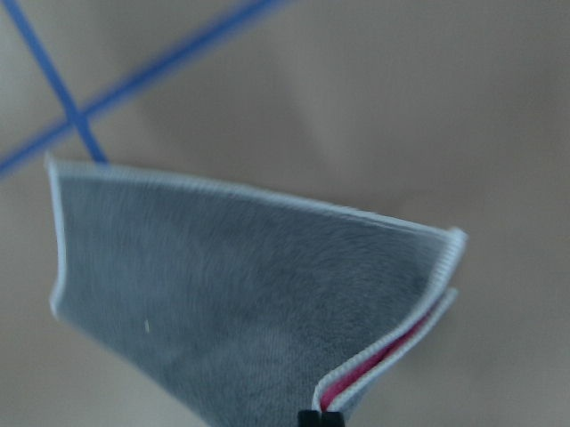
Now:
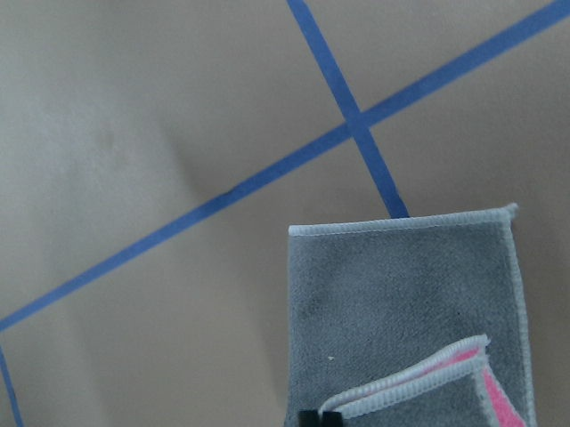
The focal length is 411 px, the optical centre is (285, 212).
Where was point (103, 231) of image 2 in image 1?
out of view
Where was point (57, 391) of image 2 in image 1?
out of view
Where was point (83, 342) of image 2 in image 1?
out of view
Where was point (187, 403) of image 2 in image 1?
out of view
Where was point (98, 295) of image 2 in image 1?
out of view
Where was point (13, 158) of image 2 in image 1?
out of view
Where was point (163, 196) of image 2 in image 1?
out of view
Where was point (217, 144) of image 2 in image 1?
out of view
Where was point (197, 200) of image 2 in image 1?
out of view
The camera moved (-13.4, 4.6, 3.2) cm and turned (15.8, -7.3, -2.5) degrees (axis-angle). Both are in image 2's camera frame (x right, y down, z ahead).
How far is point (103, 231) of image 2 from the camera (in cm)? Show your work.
In image 1: out of view, so can't triangulate
Depth ≈ 33.0 cm
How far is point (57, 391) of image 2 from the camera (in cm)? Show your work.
In image 1: out of view, so can't triangulate
Depth ≈ 36.2 cm
